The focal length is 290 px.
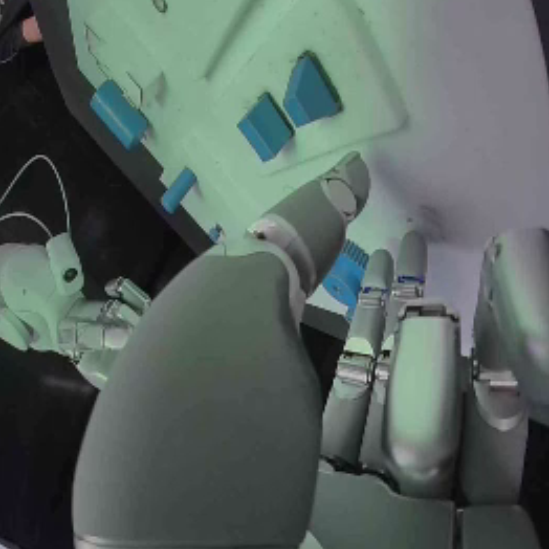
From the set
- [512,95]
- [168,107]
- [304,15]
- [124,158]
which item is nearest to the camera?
[512,95]

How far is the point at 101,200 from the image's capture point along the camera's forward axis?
3.322 feet

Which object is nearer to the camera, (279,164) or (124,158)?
(279,164)

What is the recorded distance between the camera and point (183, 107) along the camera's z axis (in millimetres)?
208

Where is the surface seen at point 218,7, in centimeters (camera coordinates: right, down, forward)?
(-2.7, -9.7, 10.6)

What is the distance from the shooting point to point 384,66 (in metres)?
0.088

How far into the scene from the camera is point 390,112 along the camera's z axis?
95mm

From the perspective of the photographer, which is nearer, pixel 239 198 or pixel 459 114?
pixel 459 114

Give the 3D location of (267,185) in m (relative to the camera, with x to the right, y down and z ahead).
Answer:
(-0.006, -0.054, 0.210)

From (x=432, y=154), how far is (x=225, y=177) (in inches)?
7.17

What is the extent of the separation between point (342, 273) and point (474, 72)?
13.4 centimetres

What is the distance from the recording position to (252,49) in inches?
4.93

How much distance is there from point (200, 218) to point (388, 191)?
0.853ft

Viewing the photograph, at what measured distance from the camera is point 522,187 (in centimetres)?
7.7

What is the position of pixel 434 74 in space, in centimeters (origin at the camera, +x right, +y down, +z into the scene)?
(5.3, -5.6, 7.8)

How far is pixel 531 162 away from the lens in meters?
0.069

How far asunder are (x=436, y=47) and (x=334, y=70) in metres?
0.039

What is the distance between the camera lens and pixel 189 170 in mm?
254

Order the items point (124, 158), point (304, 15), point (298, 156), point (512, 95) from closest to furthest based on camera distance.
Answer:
point (512, 95)
point (304, 15)
point (298, 156)
point (124, 158)

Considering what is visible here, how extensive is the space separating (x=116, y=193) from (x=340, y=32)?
117.5 centimetres

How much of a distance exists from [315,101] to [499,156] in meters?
0.071

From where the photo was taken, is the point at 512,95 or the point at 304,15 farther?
the point at 304,15

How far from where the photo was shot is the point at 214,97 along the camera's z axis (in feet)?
0.571
